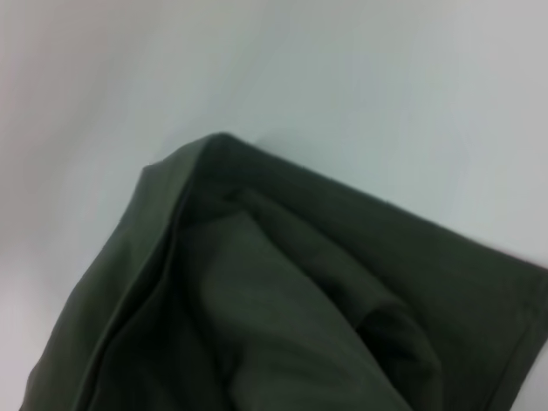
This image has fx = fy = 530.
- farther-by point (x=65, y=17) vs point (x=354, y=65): 98 millimetres.
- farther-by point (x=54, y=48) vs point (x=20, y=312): 72 millimetres.
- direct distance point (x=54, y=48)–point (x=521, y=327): 388 millimetres.
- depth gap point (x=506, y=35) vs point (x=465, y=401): 48 millimetres.
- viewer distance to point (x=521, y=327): 264 millimetres.
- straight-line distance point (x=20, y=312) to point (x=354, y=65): 273 millimetres.
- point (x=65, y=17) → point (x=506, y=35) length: 333 millimetres.
